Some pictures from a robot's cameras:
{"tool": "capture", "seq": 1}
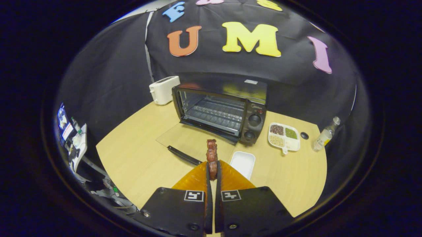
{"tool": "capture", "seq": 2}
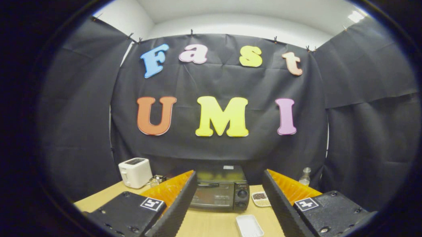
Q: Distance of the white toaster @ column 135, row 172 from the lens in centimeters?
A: 54.4 centimeters.
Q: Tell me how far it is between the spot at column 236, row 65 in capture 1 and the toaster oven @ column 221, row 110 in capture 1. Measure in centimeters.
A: 34.9 centimeters.
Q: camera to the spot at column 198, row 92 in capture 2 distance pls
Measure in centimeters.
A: 87.2 centimeters.
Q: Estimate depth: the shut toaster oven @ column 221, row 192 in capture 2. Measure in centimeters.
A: 41.9 centimeters.
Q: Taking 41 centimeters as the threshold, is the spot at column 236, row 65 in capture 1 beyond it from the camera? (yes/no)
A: Yes.
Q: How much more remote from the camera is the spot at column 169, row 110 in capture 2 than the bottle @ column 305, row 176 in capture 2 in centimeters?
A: 39.9 centimeters.
